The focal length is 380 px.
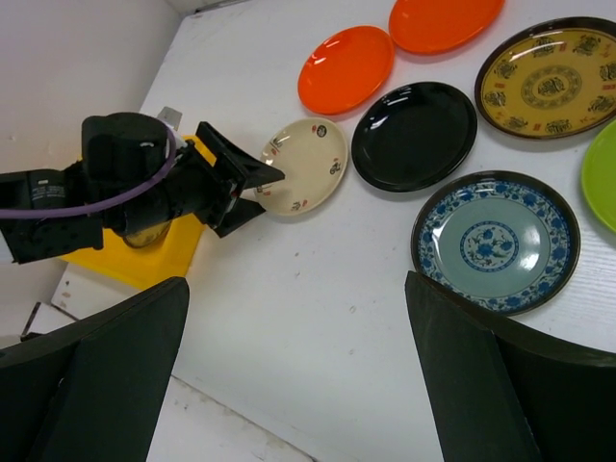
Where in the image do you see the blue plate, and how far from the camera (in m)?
(496, 241), 0.376 m

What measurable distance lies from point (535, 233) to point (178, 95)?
692 mm

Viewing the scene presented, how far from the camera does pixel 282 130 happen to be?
1.877 ft

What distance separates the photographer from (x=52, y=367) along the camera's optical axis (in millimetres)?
72

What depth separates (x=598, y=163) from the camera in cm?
34.9

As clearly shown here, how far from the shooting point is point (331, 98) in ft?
1.808

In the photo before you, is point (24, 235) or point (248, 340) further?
point (248, 340)

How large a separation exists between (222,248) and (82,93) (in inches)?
19.85

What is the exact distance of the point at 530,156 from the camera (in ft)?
1.283

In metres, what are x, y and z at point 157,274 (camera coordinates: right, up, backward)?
(-0.214, -0.057, -0.533)

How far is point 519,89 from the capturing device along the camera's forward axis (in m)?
0.417

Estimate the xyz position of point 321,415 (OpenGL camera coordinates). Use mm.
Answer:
(13, -194, -405)

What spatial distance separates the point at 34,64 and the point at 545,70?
83.2 cm

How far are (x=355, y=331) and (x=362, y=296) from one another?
1.53 inches

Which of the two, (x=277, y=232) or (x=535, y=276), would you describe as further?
(x=277, y=232)

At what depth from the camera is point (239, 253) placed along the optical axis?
54.2 cm

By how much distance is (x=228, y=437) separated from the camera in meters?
0.449

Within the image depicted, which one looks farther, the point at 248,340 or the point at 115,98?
the point at 115,98
